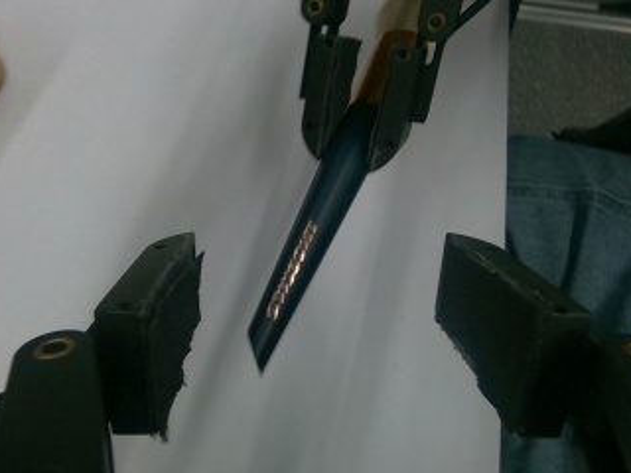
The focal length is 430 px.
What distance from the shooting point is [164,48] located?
0.868 ft

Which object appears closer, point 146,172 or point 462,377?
point 462,377

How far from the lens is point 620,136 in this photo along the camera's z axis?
1.156ft

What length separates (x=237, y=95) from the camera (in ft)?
0.820

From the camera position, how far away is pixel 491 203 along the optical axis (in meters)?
0.224

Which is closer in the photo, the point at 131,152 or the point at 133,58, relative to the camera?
the point at 131,152

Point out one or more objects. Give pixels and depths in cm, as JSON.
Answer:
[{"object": "pen", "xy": [302, 261], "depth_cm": 12.7}]

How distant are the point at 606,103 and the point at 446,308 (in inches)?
40.03

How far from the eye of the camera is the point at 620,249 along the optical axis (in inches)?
11.63

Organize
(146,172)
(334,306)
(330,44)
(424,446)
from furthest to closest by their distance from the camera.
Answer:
(146,172), (334,306), (424,446), (330,44)

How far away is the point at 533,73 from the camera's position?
933mm

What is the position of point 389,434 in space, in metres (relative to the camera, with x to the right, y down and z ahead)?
(0.030, 0.082, 0.179)

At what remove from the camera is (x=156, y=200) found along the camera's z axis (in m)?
0.220

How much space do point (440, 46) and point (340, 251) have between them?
107mm

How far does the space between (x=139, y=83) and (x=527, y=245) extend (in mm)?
279

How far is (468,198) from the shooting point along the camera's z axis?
0.226 m

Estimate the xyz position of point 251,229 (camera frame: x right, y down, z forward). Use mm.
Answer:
(-33, -3, 215)

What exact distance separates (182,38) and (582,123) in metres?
0.877
